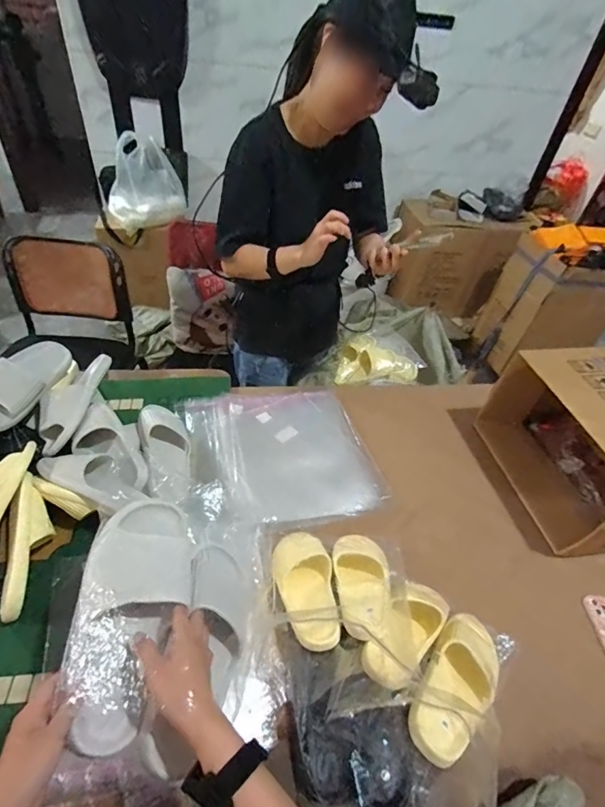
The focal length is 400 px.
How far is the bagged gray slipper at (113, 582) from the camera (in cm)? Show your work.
Edge pixels: (154, 499), (93, 757)
Actual size across the line of sight ~ 32.0 cm
Size in the image = sqrt((154 - 93)**2 + (757 - 499)**2) = 265 px
Depth = focal length * actual size / size in the image = 400 * 32.0 / 265 = 48.3 cm
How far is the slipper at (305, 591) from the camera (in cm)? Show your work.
Edge pixels: (296, 531), (313, 652)
Actual size across the line of sight ~ 22.2 cm
Size in the image = sqrt((313 - 296)**2 + (652 - 531)**2) = 122 px
Depth = focal length * actual size / size in the image = 400 * 22.2 / 122 = 72.8 cm
